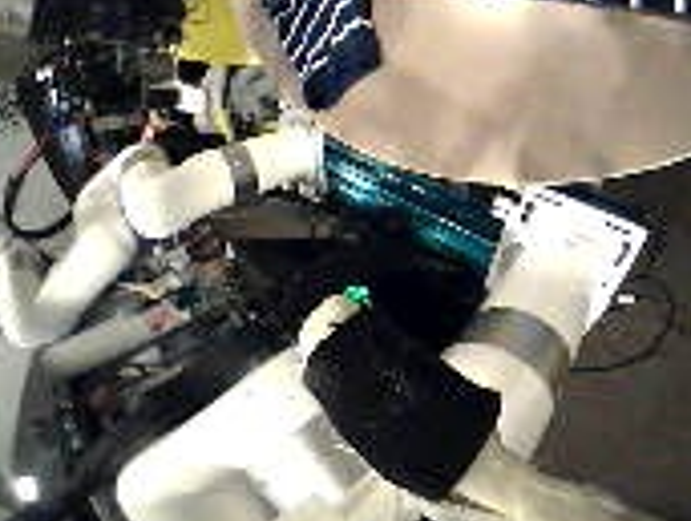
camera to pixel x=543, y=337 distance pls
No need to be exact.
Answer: 20 cm.
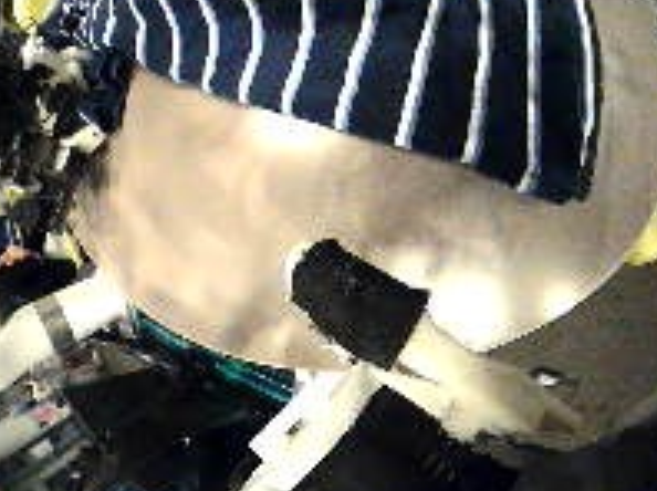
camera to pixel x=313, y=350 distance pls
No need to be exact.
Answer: 17 cm.
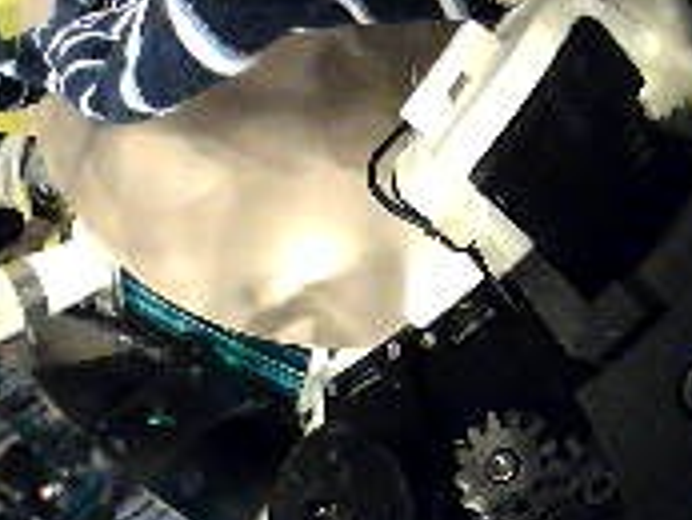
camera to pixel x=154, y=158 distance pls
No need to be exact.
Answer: 23 cm.
